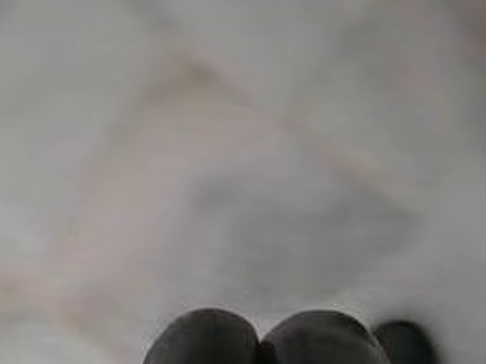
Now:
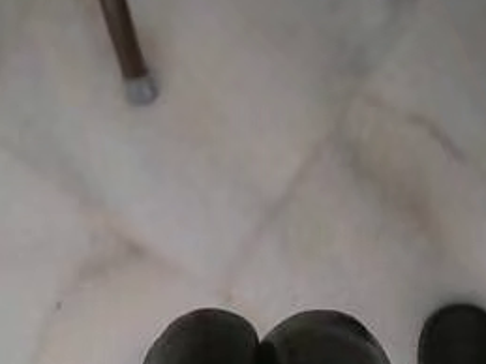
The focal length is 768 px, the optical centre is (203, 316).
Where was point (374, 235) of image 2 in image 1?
[454, 67]
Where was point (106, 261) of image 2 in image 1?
[171, 86]
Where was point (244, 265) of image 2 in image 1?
[316, 94]
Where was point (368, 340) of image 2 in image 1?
on the gripper
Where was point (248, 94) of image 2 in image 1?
out of view
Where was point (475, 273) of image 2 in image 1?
out of view
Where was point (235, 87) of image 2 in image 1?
out of view
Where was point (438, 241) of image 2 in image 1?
out of view
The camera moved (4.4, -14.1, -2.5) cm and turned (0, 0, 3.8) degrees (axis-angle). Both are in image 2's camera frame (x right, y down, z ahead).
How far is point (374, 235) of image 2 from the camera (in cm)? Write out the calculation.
Match in image 1: (454, 67)
Lens distortion: small
Without the rotation = (454, 67) rotated by (0, 0, -3.8) degrees = (437, 51)
Parallax in y = 51 - 235 = -184 px
Pixels from centre = 51 - 316 = -265 px
Depth = (focal length · move down - pixels from centre · move ahead) / parallax = (768 · (-14.1) - (-265) · (-2.5)) / (-184) = (-10828.8 - 662.5) / (-184) = -11491.3 / (-184) = 62.5 cm
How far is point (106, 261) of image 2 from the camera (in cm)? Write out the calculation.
Match in image 1: (171, 86)
Lens distortion: small
Without the rotation = (171, 86) rotated by (0, 0, -3.8) degrees = (156, 89)
Parallax in y = 89 - 261 = -172 px
Pixels from centre = 89 - 316 = -227 px
Depth = (focal length · move down - pixels from centre · move ahead) / parallax = (768 · (-14.1) - (-227) · (-2.5)) / (-172) = (-10828.8 - 567.5) / (-172) = -11396.3 / (-172) = 66.3 cm
